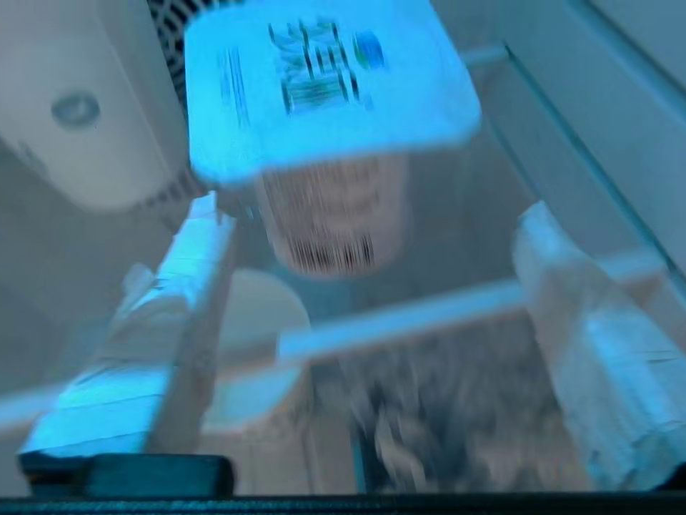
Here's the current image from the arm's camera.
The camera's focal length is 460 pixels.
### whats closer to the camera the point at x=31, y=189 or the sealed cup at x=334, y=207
the sealed cup at x=334, y=207

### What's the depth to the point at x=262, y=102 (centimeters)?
approx. 10.1 centimeters

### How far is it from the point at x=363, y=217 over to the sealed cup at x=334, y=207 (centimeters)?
approx. 1.0 centimeters

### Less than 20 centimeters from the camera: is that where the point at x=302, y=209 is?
yes

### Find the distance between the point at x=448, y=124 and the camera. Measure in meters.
approx. 0.095 meters

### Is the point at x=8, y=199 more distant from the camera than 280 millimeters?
no

